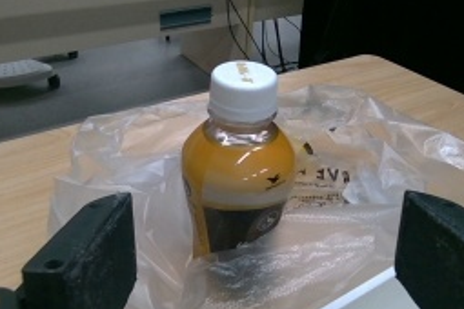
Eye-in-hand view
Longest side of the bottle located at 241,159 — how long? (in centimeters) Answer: 8.5 centimeters
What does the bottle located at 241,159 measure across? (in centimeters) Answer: 5.3 centimeters
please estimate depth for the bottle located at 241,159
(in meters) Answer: 0.179 meters
